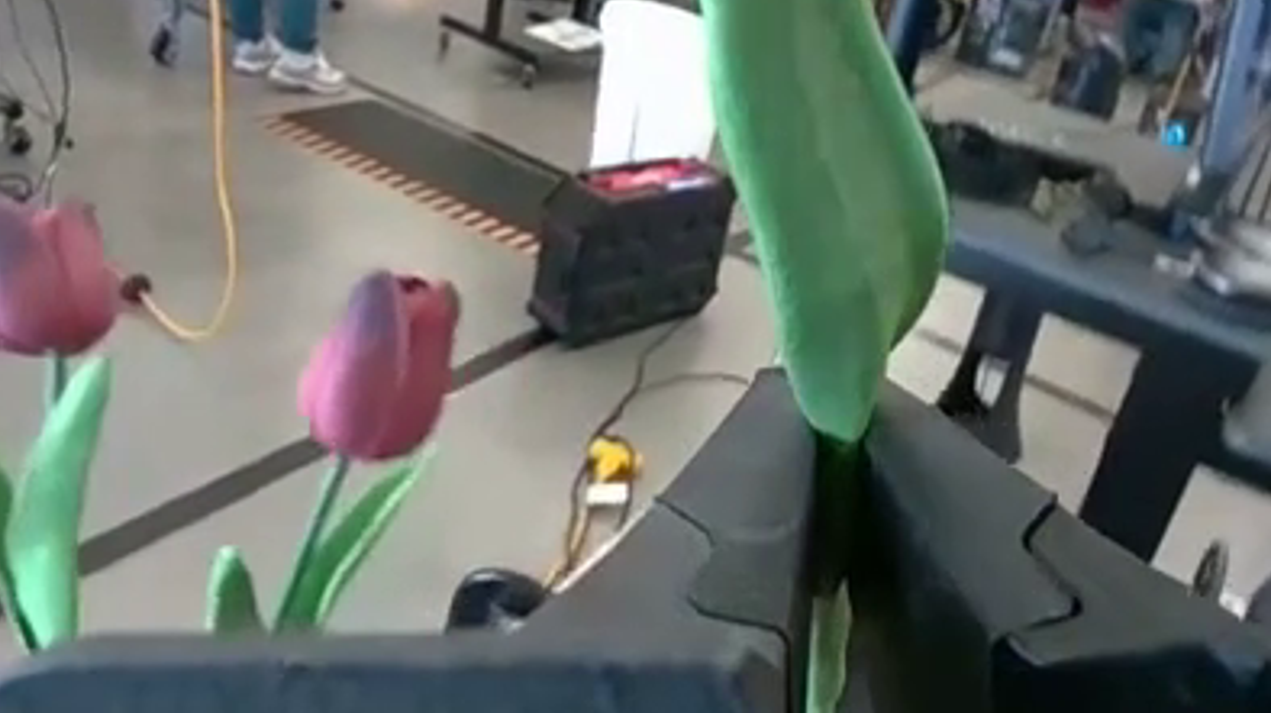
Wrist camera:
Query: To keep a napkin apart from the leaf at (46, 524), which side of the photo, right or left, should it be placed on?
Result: right
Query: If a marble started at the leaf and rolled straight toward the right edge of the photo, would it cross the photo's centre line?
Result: yes
